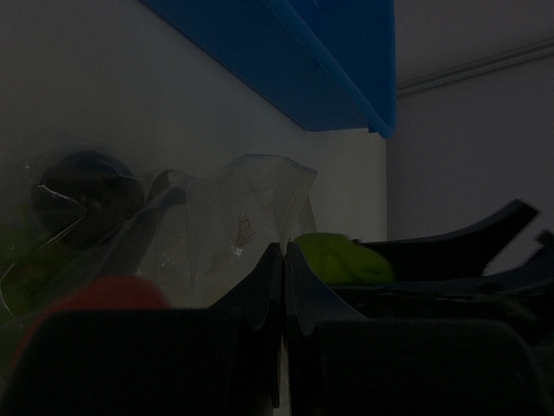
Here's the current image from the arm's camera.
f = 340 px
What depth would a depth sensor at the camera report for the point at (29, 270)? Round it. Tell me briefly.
21 centimetres, roughly.
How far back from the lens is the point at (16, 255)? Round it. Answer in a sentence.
I'd estimate 21 centimetres.
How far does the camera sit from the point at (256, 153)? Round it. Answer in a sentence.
It's roughly 42 centimetres from the lens.
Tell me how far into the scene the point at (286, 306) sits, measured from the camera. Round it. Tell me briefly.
Close to 8 centimetres.
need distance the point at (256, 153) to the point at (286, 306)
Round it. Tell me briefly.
Estimated: 35 centimetres.
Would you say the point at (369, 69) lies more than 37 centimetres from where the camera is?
yes
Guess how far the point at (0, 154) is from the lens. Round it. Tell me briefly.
Looks like 21 centimetres.
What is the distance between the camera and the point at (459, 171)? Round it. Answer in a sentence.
That's 76 centimetres.
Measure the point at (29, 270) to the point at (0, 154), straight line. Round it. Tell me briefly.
About 8 centimetres.
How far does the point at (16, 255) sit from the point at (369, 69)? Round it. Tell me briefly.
Estimated: 49 centimetres.
